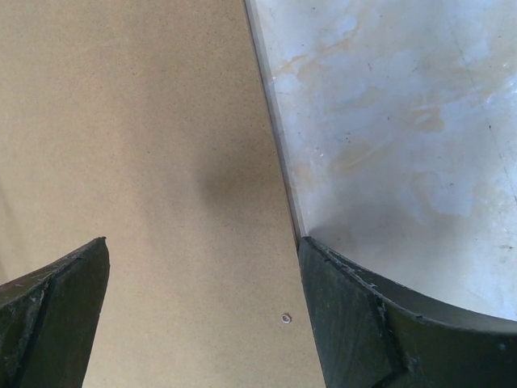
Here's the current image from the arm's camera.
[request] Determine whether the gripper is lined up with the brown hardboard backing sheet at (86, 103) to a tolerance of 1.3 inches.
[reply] No.
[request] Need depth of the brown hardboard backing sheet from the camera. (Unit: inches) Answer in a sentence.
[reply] It's about 7.8 inches away.
